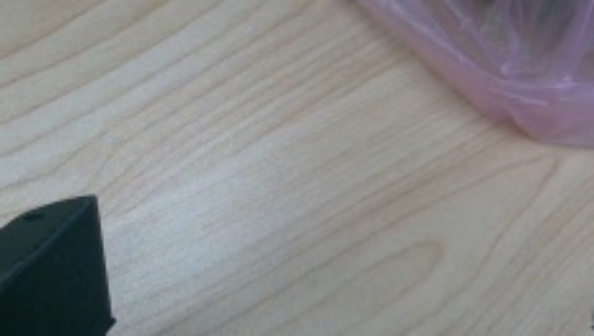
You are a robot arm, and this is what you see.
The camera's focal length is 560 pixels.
[request] What's the depth of the bench @ x=187, y=164 in this frame? Round it.
[reply] roughly 5 inches
[request] What's the additional depth of the bag @ x=564, y=47 compared with the spot at pixel x=194, y=272? Round it.
[reply] roughly 1 inch
[request] the spot at pixel x=251, y=311 or the spot at pixel x=349, y=109 nearer to camera
[reply] the spot at pixel x=251, y=311
[request] In this image, is the spot at pixel x=455, y=146 over 2.5 inches away from the camera?
[reply] yes
[request] distance the bench @ x=187, y=164 and the spot at pixel x=455, y=146
Round it.
[reply] roughly 3 inches
[request] Tell me how far into the scene the spot at pixel x=391, y=311 sits, measured from the camera. Round it.
[reply] roughly 5 inches
